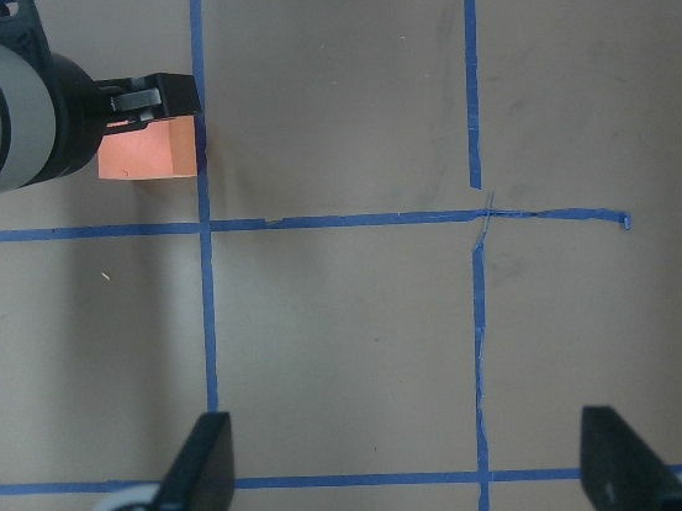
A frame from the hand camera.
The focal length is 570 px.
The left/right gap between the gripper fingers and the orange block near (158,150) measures 17 cm to the left.
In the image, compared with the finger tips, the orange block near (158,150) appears higher.
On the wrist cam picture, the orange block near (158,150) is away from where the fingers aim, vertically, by 8 cm up.
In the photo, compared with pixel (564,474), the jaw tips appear higher.
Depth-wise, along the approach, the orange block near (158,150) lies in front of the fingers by 30 cm.
